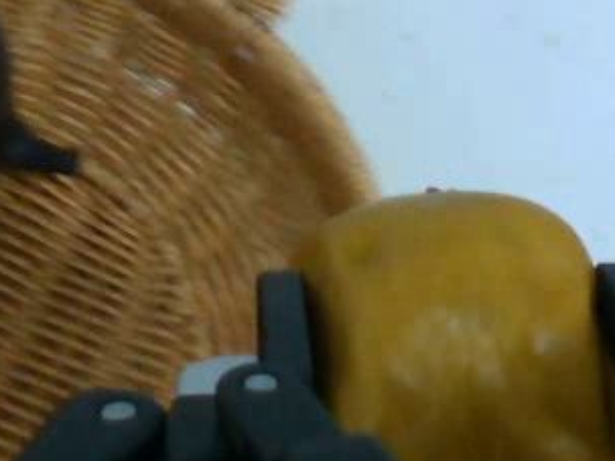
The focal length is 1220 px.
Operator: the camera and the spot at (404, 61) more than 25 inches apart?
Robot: no
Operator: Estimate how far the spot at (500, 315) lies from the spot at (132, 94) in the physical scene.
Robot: 9.3 inches
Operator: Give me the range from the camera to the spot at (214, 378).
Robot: 6.4 inches
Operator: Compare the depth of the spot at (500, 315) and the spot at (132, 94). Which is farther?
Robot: the spot at (132, 94)
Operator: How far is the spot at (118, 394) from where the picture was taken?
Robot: 5.8 inches
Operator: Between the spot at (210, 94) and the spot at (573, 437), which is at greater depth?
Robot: the spot at (210, 94)
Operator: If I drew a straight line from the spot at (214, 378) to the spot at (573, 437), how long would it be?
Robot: 2.0 inches
